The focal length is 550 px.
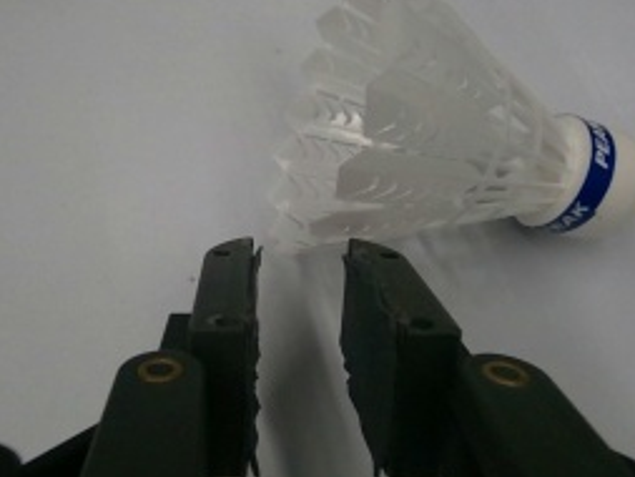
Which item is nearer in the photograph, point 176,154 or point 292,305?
point 292,305

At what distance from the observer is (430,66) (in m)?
0.089

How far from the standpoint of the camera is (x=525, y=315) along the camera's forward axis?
0.450 feet

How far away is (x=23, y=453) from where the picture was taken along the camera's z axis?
0.360 ft

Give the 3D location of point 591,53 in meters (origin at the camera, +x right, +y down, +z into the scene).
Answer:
(0.081, -0.055, 0.175)

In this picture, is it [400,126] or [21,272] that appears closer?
[400,126]

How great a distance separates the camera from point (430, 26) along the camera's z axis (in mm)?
91

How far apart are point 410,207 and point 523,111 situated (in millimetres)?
24

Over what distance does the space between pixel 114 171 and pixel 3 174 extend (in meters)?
0.030

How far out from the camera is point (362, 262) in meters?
0.093

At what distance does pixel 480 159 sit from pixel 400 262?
0.021 metres

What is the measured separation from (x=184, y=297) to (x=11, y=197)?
0.178 feet

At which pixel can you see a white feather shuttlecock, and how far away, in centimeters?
(442, 151), 9.1 centimeters

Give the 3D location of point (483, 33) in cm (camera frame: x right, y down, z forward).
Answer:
(5.0, -6.2, 17.4)

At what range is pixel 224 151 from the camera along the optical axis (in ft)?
0.478

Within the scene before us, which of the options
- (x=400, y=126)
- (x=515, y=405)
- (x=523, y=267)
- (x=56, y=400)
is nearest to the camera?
(x=515, y=405)

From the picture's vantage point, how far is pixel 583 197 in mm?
101

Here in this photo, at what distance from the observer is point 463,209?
0.319 ft
